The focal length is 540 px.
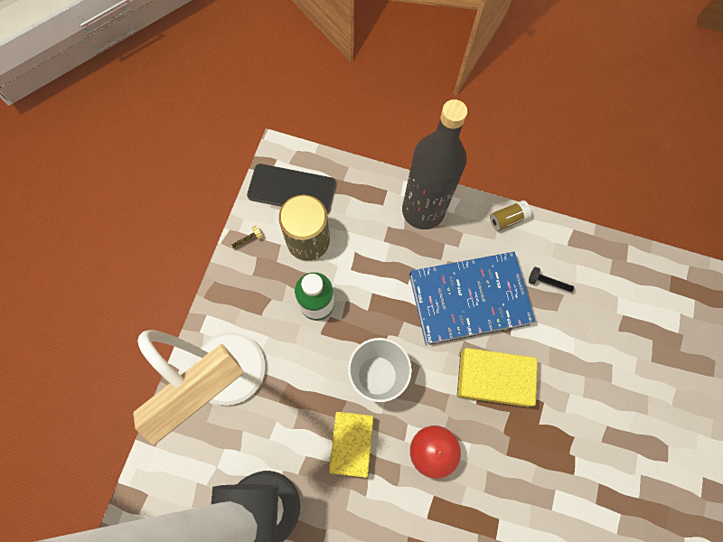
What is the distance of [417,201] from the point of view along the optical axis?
847mm

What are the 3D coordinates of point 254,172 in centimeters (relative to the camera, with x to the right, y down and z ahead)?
(-18.8, -17.2, 95.7)

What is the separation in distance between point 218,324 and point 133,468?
0.246 metres

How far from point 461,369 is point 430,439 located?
0.127m

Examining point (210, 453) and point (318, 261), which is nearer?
point (210, 453)

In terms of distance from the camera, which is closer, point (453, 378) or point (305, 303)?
point (305, 303)

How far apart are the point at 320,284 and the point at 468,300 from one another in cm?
25.1

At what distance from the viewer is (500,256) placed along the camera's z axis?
899 millimetres

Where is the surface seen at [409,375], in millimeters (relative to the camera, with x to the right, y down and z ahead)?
(69, 150, 782)

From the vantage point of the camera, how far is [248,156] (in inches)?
73.78

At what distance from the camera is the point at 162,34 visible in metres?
2.015

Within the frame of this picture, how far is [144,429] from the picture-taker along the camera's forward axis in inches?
16.87

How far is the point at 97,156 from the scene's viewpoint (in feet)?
6.115

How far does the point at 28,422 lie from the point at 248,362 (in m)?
1.146

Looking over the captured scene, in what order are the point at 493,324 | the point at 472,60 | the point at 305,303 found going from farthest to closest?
1. the point at 472,60
2. the point at 493,324
3. the point at 305,303

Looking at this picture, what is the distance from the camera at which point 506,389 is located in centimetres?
82.5

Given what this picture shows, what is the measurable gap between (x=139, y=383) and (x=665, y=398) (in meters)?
1.398

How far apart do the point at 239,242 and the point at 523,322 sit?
481 millimetres

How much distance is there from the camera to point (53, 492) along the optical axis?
1551 millimetres

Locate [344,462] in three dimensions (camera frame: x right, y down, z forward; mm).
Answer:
(-24, 280, 793)

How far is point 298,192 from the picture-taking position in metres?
0.947

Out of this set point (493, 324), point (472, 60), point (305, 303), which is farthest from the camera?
point (472, 60)

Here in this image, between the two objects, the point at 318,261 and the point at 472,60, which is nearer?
the point at 318,261
